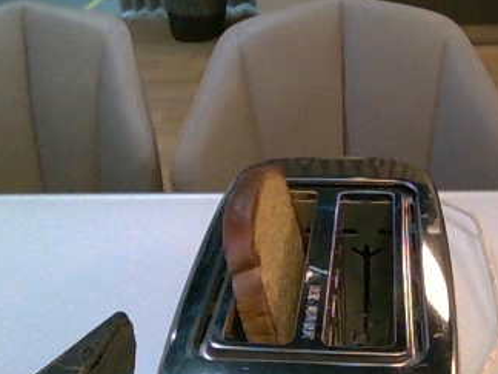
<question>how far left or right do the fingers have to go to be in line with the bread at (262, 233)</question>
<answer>Left by 5.1 centimetres.</answer>
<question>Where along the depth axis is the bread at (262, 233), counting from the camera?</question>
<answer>35.2 centimetres.</answer>
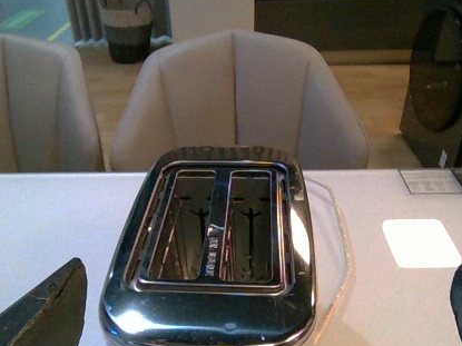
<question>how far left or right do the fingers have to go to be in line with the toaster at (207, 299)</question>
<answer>Left by 2.4 centimetres.</answer>
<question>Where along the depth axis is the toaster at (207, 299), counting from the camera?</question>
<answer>29.6 centimetres.</answer>
